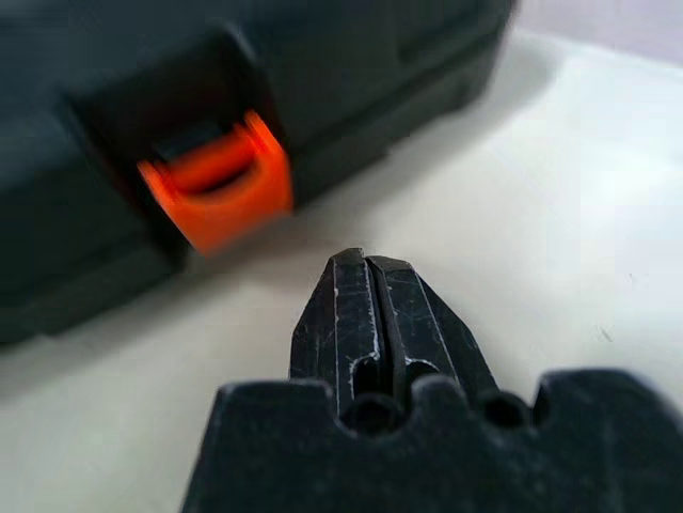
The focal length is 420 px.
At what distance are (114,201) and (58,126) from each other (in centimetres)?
1.8

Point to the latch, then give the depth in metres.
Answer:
(218,188), 0.091 metres

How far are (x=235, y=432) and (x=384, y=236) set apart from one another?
8.0 centimetres

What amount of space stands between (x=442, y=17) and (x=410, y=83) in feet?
0.057

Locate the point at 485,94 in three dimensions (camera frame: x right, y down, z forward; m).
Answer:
(0.053, -0.057, 0.149)

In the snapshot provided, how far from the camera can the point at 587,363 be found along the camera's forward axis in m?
0.094

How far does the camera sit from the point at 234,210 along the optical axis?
8.9 centimetres

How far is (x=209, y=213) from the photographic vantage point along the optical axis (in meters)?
0.087

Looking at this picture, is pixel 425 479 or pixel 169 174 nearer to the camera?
pixel 425 479

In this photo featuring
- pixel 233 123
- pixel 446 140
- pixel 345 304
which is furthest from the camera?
pixel 446 140

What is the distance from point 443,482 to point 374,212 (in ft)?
0.296

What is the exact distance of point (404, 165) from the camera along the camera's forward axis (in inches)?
5.43

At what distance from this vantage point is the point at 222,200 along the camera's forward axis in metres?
0.087

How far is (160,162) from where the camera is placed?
90 millimetres

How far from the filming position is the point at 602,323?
0.098 meters

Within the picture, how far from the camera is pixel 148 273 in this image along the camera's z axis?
0.349 feet

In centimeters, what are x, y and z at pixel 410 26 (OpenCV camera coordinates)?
(1.7, -5.5, 10.0)

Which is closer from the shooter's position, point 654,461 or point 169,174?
point 654,461
